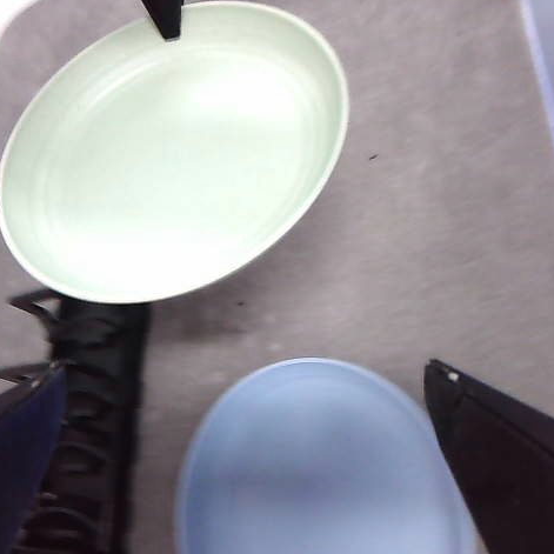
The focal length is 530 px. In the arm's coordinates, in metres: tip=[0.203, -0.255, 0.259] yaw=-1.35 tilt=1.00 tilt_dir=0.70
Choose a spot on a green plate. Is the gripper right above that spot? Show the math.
Green plate: at (162, 160)
Spot straight below the gripper: (496, 479)
Error right in the picture ≈ -0.116 m
Error up in the picture ≈ 0.175 m
Picture right, in the arm's axes = (cos(yaw), sin(yaw)) = (cos(-1.35), sin(-1.35)) = (0.219, -0.976)
Picture up, in the arm's axes = (-sin(yaw), cos(yaw)) = (0.976, 0.219)
Move = error right × picture right + error up × picture up = -0.116 × (0.219, -0.976) + 0.175 × (0.976, 0.219) = (0.145, 0.152) m
Goal = tip + move = (0.203, -0.255) + (0.145, 0.152) = (0.348, -0.103) m
Length of the move = √(0.145² + 0.152²) = 0.210 m
Lined up (within 0.02 m)? 0.210 ≥ 0.02, so no
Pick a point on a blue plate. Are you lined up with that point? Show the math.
Blue plate: at (314, 459)
Spot straight below the gripper: (496, 479)
Error right in the picture ≈ -0.112 m
Error up in the picture ≈ 0.019 m
Picture right, in the arm's axes = (cos(yaw), sin(yaw)) = (cos(-1.35), sin(-1.35)) = (0.219, -0.976)
Picture up, in the arm's axes = (-sin(yaw), cos(yaw)) = (0.976, 0.219)
Move = error right × picture right + error up × picture up = -0.112 × (0.219, -0.976) + 0.019 × (0.976, 0.219) = (-0.006, 0.113) m
Goal = tip + move = (0.203, -0.255) + (-0.006, 0.113) = (0.197, -0.142) m
Length of the move = √((-0.006)² + 0.113²) = 0.113 m
Lined up (within 0.02 m)? 0.113 ≥ 0.02, so no
